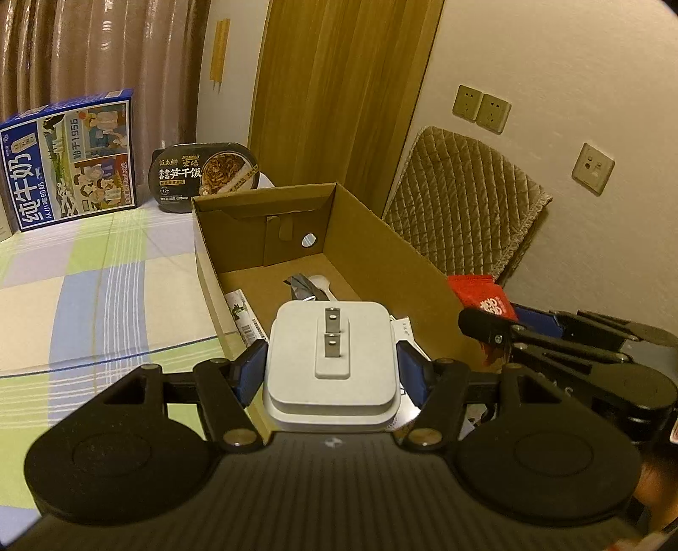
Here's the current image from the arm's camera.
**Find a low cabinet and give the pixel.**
not in view

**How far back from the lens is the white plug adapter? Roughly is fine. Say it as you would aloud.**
twelve centimetres

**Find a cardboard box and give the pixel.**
x=381, y=237

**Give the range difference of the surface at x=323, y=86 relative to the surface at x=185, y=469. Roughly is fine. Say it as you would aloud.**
sixty-three centimetres

